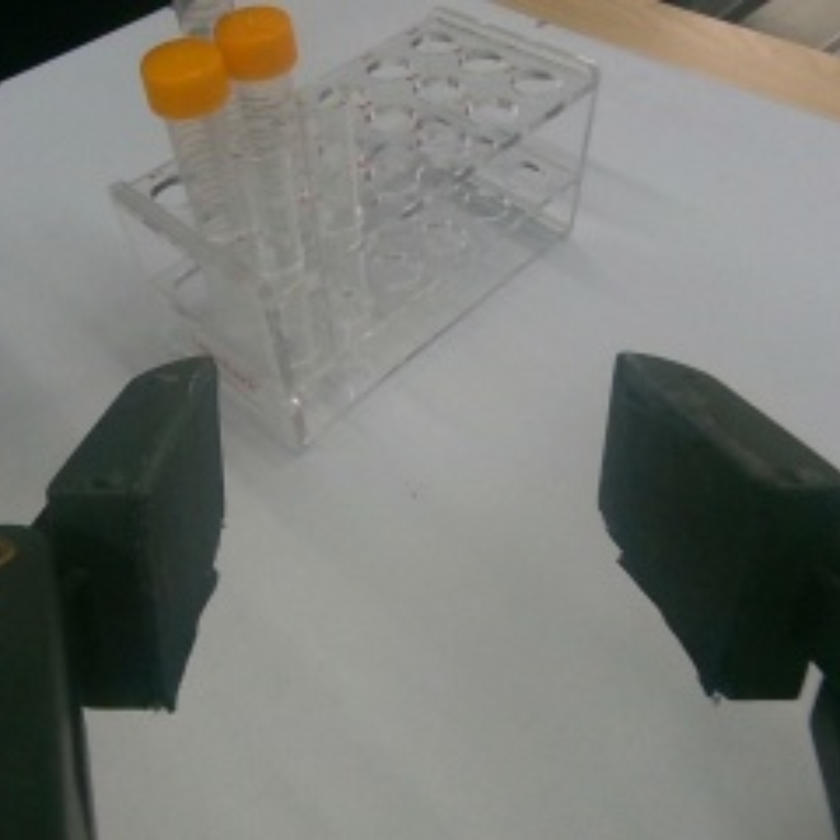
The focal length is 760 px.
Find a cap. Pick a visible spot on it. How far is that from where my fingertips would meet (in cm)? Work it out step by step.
Where the fingertips would meet: at (419, 478), depth ≈ 11.2 cm
Cap: at (264, 43), depth ≈ 19.3 cm
Forward = object depth - fingertip depth = 19.3 - 11.2 = 8.1 cm
Right of the fingertips ≈ -3.3 cm
Down from the fingertips ≈ -10.5 cm
Straight-line distance = √(forward² + right² + down²) = √(8.1² + (-3.3)² + (-10.5)²) = 13.7 cm
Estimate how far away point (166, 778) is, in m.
0.199
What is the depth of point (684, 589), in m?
0.088
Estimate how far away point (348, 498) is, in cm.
24.8
